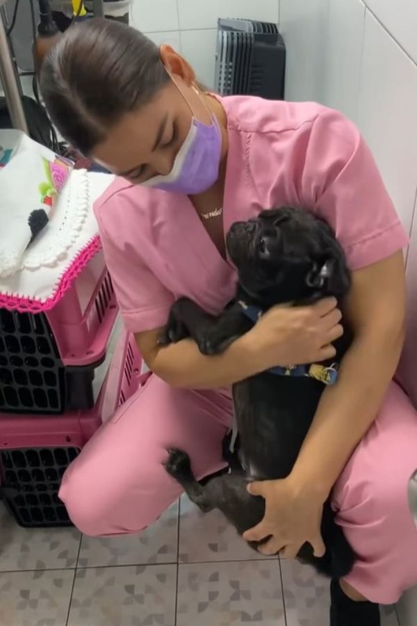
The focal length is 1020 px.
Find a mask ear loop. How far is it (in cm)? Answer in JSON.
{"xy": [197, 93], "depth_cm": 140.0}
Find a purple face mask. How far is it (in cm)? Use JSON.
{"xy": [194, 161], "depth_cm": 138.3}
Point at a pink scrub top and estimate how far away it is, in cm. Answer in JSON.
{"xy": [253, 185], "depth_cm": 146.9}
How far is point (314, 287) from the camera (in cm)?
139.9
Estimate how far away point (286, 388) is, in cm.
149.0
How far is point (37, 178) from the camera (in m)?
1.71
